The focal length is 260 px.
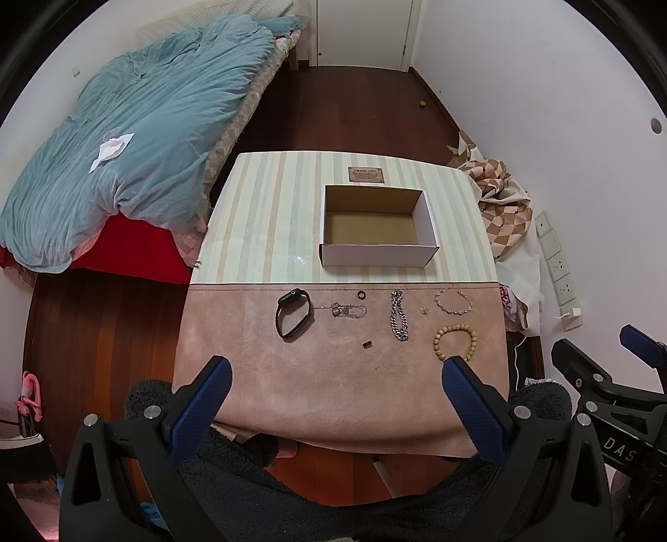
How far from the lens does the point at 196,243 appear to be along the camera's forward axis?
0.54 metres

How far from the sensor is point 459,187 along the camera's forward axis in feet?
1.70

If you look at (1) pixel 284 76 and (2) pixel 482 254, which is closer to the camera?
(2) pixel 482 254

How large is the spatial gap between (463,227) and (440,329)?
229 mm

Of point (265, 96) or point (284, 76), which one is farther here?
point (284, 76)

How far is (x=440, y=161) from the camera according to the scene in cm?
120.7

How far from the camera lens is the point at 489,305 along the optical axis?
40.6 centimetres

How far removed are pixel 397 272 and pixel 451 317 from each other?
0.12 metres

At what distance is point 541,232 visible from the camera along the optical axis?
726 mm

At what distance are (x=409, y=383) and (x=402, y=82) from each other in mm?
2327

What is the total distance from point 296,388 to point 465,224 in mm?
445

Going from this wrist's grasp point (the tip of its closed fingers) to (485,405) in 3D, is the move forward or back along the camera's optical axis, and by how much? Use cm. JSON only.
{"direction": "back", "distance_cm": 5.8}

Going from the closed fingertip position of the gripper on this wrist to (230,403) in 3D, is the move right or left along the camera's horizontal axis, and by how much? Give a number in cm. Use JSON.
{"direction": "left", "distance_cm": 15.6}

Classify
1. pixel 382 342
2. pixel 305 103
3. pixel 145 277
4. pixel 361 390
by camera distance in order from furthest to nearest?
1. pixel 305 103
2. pixel 145 277
3. pixel 382 342
4. pixel 361 390

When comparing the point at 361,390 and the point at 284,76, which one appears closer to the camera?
the point at 361,390

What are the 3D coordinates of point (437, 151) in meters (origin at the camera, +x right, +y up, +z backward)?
(0.581, 0.752, -1.243)

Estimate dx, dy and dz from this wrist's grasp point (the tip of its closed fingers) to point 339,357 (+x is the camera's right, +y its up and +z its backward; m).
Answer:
(0.007, -0.075, -0.237)

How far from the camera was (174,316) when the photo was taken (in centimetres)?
82.6

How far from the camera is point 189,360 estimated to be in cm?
35.2

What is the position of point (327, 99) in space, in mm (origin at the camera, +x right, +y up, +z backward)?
(-52, 1263, -1432)

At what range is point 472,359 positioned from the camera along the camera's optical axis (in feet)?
1.21

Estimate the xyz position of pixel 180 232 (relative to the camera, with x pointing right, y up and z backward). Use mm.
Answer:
(-336, 109, -474)

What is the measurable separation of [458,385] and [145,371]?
3.409ft

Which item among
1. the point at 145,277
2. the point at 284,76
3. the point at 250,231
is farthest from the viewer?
the point at 284,76

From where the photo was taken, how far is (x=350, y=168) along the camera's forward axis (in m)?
0.52

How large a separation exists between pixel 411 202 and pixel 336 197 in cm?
13.8

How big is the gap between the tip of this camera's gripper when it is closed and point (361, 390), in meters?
0.25
